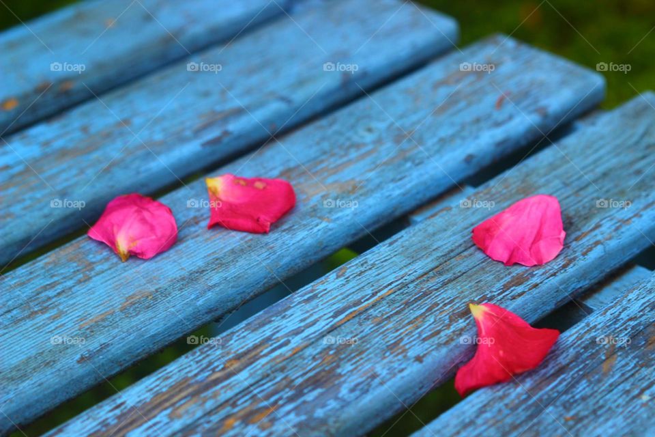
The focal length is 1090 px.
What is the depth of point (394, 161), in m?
0.475
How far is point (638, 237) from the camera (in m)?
0.435
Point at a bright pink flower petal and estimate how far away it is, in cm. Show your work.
Location: (503, 348)
Endpoints: (455, 382), (555, 329)
Size in the image = sqrt((555 - 455)^2 + (382 - 329)^2) = 113 px
Physical size ≈ 4.0 cm
Distance = focal length * physical size / size in the image = 1090 * 4.0 / 113 = 38.6 cm
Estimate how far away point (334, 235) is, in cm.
44.4
